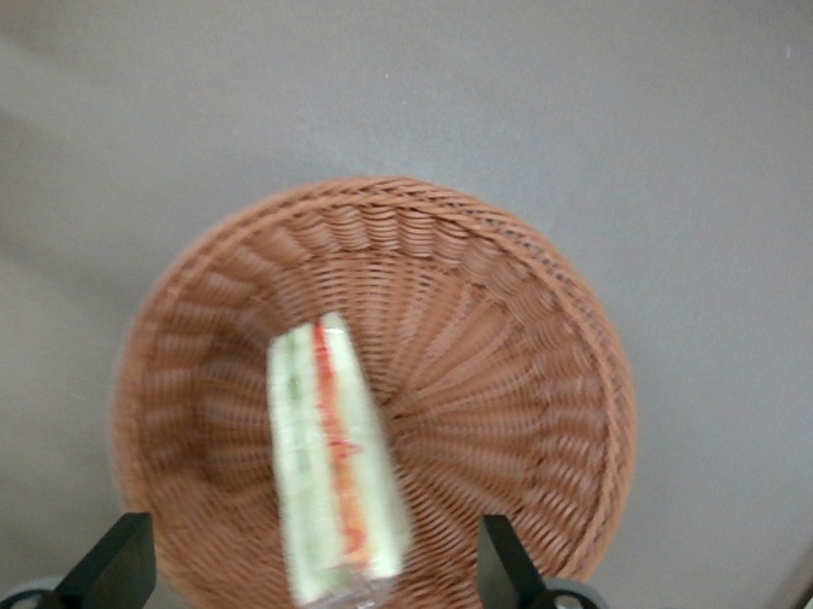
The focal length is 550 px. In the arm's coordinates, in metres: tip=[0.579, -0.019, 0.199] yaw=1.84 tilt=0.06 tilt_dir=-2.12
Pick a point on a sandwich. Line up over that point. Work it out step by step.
Sandwich: pixel (333, 464)
Spot straight below the gripper: (345, 421)
Offset right in the image ≈ -0.005 m
Offset up in the image ≈ -0.018 m
Image right, in the arm's axes = (cos(yaw), sin(yaw)) = (cos(1.84), sin(1.84)) = (-0.266, 0.964)
Image up, in the arm's axes = (-sin(yaw), cos(yaw)) = (-0.964, -0.266)
Move = offset right × image right + offset up × image up = -0.005 × (-0.266, 0.964) + (-0.018) × (-0.964, -0.266) = (0.019, 0.000) m
Goal = tip + move = (0.579, -0.019) + (0.019, 0.000) = (0.598, -0.019) m
Distance to move = √(0.019² + 0.000²) = 0.019 m
Lined up before the move (within 0.02 m)? 0.019 < 0.02, so yes
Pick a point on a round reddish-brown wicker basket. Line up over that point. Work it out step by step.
Round reddish-brown wicker basket: pixel (516, 383)
Spot straight below the gripper: (345, 421)
Offset right in the image ≈ 0.100 m
Offset up in the image ≈ 0.007 m
Image right, in the arm's axes = (cos(yaw), sin(yaw)) = (cos(1.84), sin(1.84)) = (-0.266, 0.964)
Image up, in the arm's axes = (-sin(yaw), cos(yaw)) = (-0.964, -0.266)
Move = offset right × image right + offset up × image up = 0.100 × (-0.266, 0.964) + 0.007 × (-0.964, -0.266) = (-0.033, 0.095) m
Goal = tip + move = (0.579, -0.019) + (-0.033, 0.095) = (0.546, 0.076) m
Distance to move = √((-0.033)² + 0.095²) = 0.101 m
Lined up before the move (within 0.02 m)? 0.101 ≥ 0.02, so no
